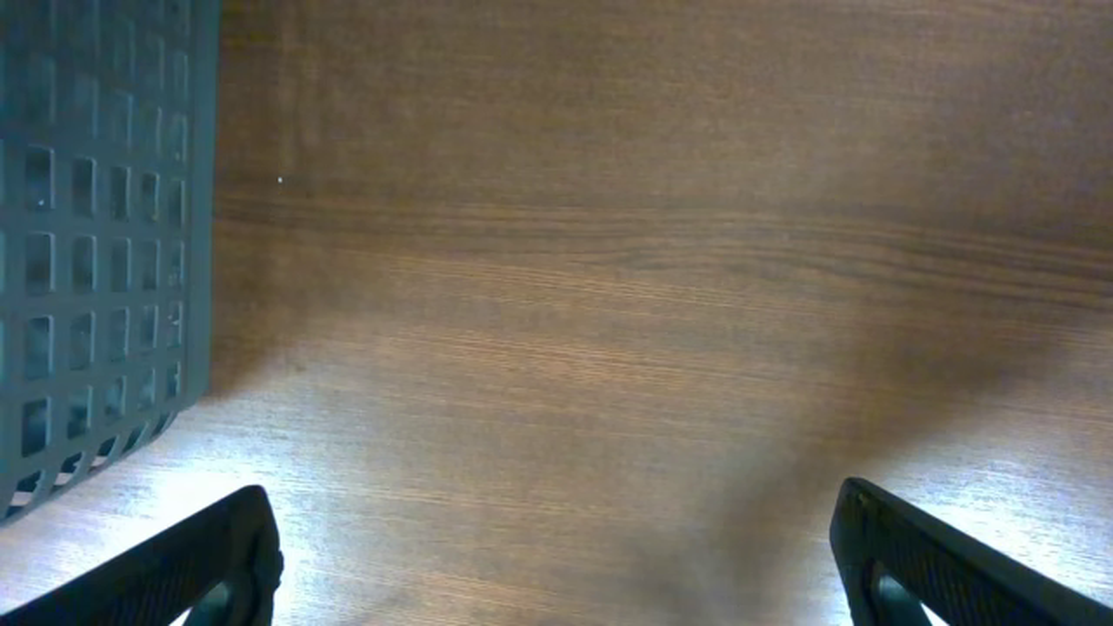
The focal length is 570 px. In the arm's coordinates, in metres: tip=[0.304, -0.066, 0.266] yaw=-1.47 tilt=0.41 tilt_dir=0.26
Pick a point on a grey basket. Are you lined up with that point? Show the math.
Grey basket: pixel (106, 59)
Where the gripper would land: (586, 345)
Offset right in the picture: about -0.229 m
Offset up in the picture: about 0.146 m
Picture right, in the arm's axes = (cos(yaw), sin(yaw)) = (cos(-1.47), sin(-1.47)) = (0.101, -0.995)
Picture up, in the arm's axes = (-sin(yaw), cos(yaw)) = (0.995, 0.101)
Move = offset right * picture right + offset up * picture up = -0.229 * (0.101, -0.995) + 0.146 * (0.995, 0.101) = (0.122, 0.243) m
Target = tip + move = (0.304, -0.066) + (0.122, 0.243) = (0.426, 0.177) m
Distance to move = sqrt(0.122^2 + 0.243^2) = 0.272 m
Lined up (within 0.02 m)? 0.272 >= 0.02, so no
